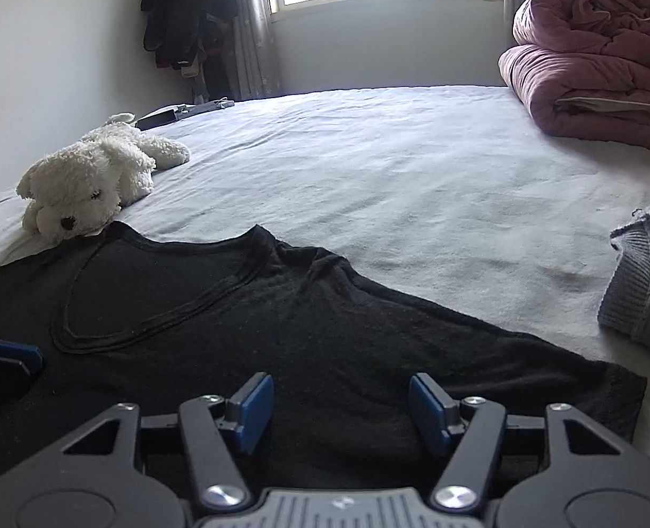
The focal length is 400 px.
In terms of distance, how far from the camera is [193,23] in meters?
1.920

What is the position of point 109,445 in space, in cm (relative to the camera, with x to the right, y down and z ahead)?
(-4.8, 3.9, 7.0)

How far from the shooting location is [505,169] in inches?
14.88

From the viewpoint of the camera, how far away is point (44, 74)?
1.459 metres

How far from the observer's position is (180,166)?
0.596 metres

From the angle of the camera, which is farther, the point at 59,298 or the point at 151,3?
the point at 151,3

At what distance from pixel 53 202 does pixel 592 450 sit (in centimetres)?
52.0

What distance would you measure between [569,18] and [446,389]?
65.4cm

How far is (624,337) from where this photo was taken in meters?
0.155

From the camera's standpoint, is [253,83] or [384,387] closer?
[384,387]

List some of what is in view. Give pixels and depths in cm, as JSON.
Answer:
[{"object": "white plush dog", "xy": [92, 179], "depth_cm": 39.8}, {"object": "rolled pink quilt", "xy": [618, 61], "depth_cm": 42.5}, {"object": "black shirt", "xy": [242, 337], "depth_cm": 19.8}, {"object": "bed", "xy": [417, 189], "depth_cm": 35.7}]

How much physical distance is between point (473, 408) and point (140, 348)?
185 mm

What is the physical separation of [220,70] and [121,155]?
225.2cm

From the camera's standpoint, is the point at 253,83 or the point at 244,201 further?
the point at 253,83

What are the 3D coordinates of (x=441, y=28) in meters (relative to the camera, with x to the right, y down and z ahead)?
(0.626, -1.322, 1.847)

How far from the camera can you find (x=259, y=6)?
204.8 cm

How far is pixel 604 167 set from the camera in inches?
14.57

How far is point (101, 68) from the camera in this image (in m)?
1.789
